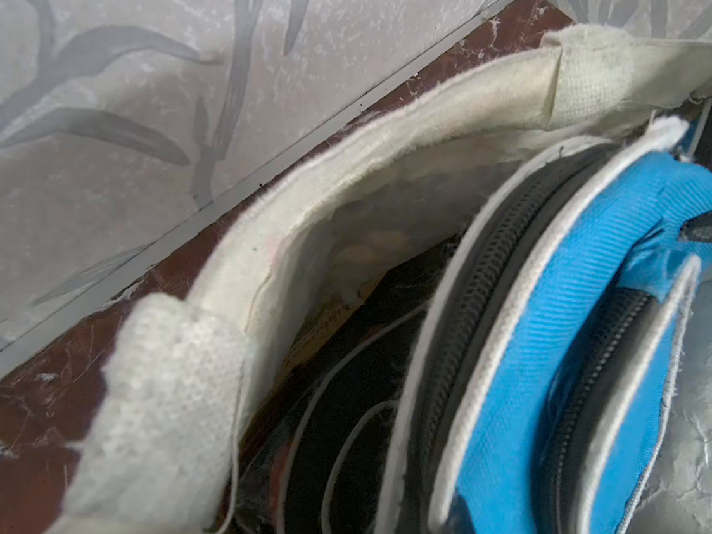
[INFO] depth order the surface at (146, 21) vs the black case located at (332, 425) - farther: The surface at (146, 21).
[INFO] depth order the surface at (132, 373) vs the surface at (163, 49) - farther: The surface at (163, 49).
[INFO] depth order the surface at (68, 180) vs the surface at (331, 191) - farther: The surface at (68, 180).
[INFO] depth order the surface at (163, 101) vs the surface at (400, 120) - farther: The surface at (163, 101).
